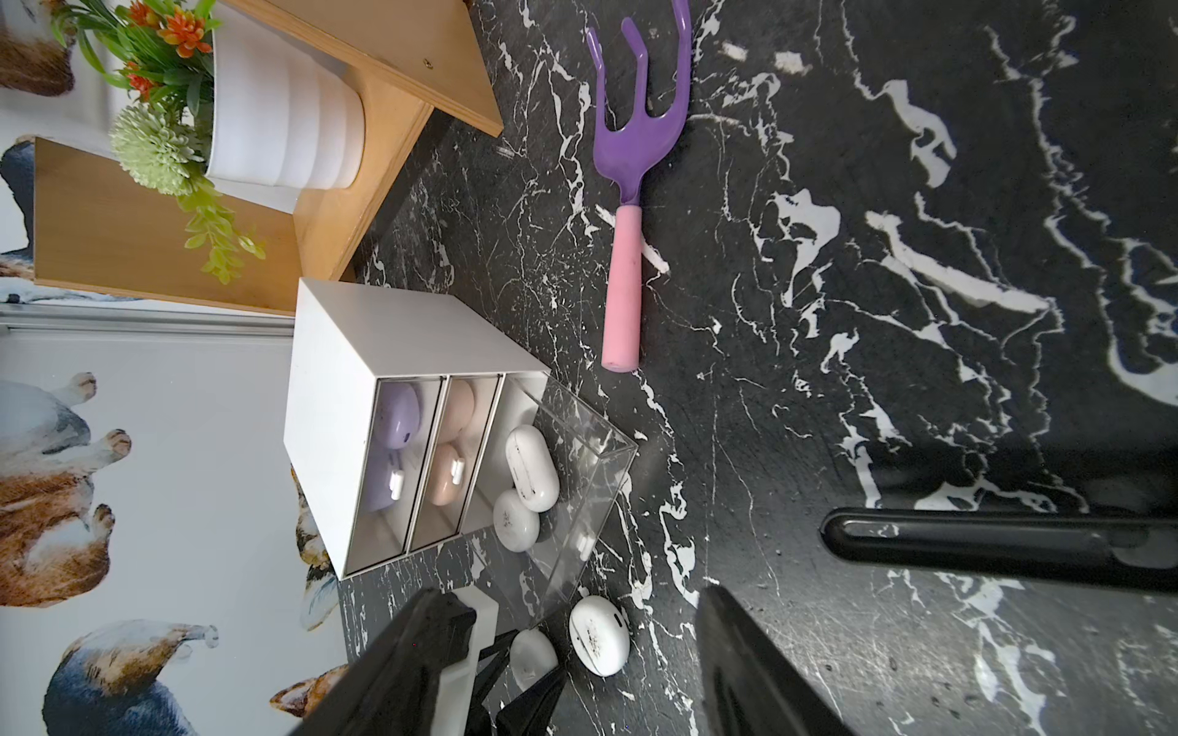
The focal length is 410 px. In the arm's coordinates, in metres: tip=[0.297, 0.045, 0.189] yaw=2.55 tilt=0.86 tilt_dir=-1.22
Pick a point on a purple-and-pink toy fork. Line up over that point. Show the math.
Purple-and-pink toy fork: at (627, 149)
Going straight down, the gripper lands at: (796, 474)
Offset right in the picture ≈ -0.101 m
Offset up in the picture ≈ 0.192 m
Picture right, in the arm's axes = (cos(yaw), sin(yaw)) = (cos(2.55), sin(2.55)) = (-0.830, 0.558)
Picture up, in the arm's axes = (-sin(yaw), cos(yaw)) = (-0.558, -0.830)
Move = offset right * picture right + offset up * picture up = -0.101 * (-0.830, 0.558) + 0.192 * (-0.558, -0.830) = (-0.023, -0.216) m
Target = tip + move = (0.297, 0.045) + (-0.023, -0.216) = (0.274, -0.171) m
Distance to move = sqrt((-0.023)^2 + (-0.216)^2) = 0.217 m
Lined up already (within 0.02 m)? 0.217 >= 0.02, so no
